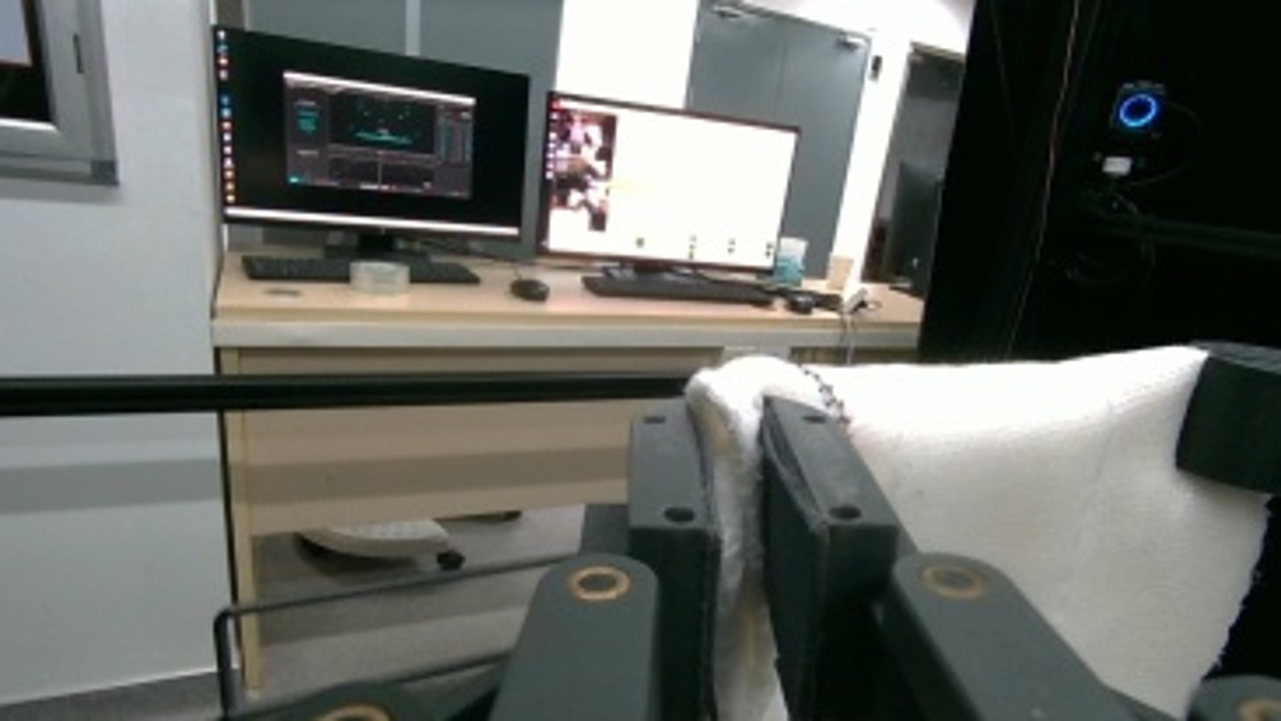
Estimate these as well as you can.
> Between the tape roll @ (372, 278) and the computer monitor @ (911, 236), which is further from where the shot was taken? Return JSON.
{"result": "computer monitor"}
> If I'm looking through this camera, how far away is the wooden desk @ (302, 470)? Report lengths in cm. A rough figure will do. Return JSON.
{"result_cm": 134}
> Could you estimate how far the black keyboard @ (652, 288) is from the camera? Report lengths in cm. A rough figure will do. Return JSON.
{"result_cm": 170}
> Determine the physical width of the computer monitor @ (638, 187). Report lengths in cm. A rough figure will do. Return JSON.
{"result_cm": 35}
